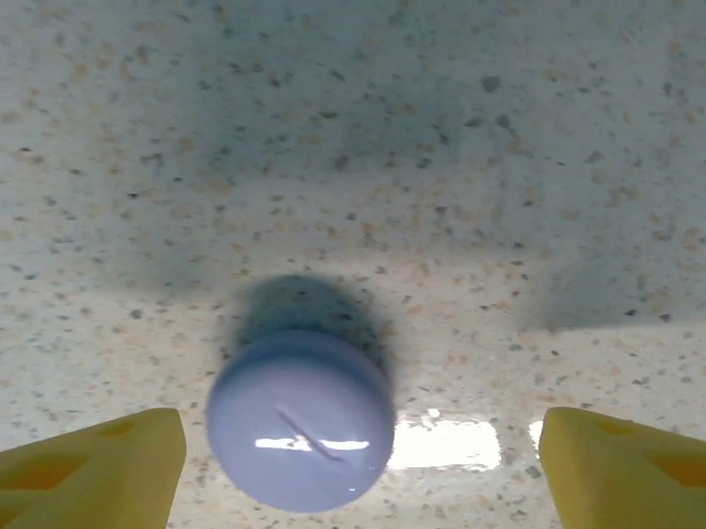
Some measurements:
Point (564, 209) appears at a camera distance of 10.3 centimeters.
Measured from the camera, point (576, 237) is 10.4 centimeters away.
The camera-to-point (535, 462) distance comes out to 12.2 centimeters.
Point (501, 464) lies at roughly 12.3 centimeters from the camera.
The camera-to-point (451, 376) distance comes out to 11.7 centimeters.
